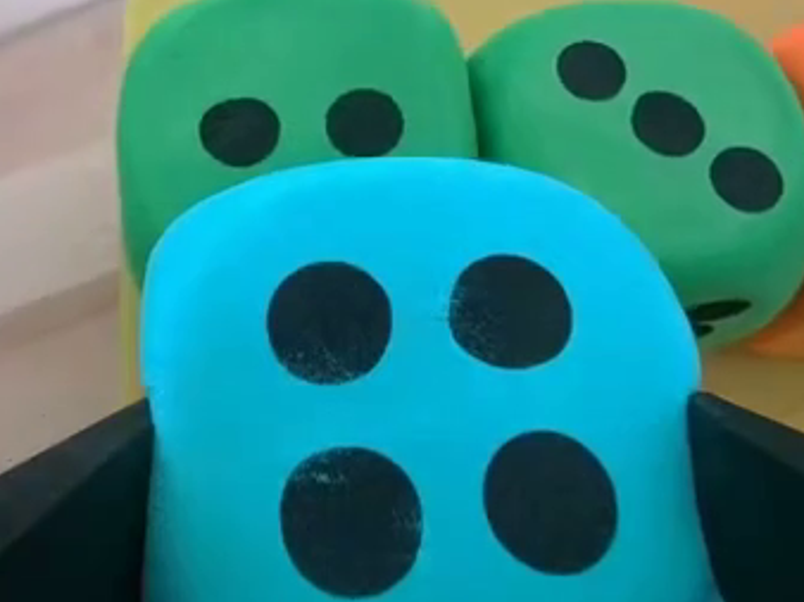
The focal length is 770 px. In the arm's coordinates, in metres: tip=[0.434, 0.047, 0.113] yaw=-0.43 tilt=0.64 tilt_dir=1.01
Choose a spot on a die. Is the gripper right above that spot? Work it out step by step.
Die: at (412, 446)
Going straight down, the gripper lands at: (432, 421)
Error right in the image ≈ -0.006 m
Error up in the image ≈ -0.005 m
Image right, in the arm's axes = (cos(yaw), sin(yaw)) = (cos(-0.43), sin(-0.43)) = (0.909, -0.417)
Image up, in the arm's axes = (-sin(yaw), cos(yaw)) = (0.417, 0.909)
Move = error right · image right + error up · image up = -0.006 · (0.909, -0.417) + (-0.005) · (0.417, 0.909) = (-0.008, -0.002) m
New position = tip + move = (0.434, 0.047) + (-0.008, -0.002) = (0.426, 0.045) m
Distance to move = √((-0.008)² + (-0.002)²) = 0.008 m
Lined up (within 0.02 m)? 0.008 < 0.02, so yes
